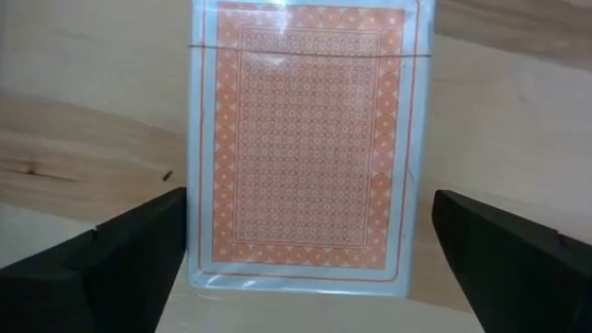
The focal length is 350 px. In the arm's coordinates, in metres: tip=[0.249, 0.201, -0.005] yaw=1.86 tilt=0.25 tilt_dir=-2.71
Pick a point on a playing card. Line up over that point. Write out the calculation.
Playing card: at (308, 133)
Spot straight below the gripper: (316, 202)
Gap right in the picture ≈ -0.004 m
Gap up in the picture ≈ 0.023 m
Picture right, in the arm's axes = (cos(yaw), sin(yaw)) = (cos(1.86), sin(1.86)) = (-0.285, 0.958)
Picture up, in the arm's axes = (-sin(yaw), cos(yaw)) = (-0.958, -0.285)
Move = gap right * picture right + gap up * picture up = -0.004 * (-0.285, 0.958) + 0.023 * (-0.958, -0.285) = (-0.021, -0.010) m
Goal = tip + move = (0.249, 0.201) + (-0.021, -0.010) = (0.228, 0.191) m
Distance to move = sqrt((-0.021)^2 + (-0.010)^2) = 0.023 m
Lined up before the move (within 0.02 m)? 0.023 >= 0.02, so no
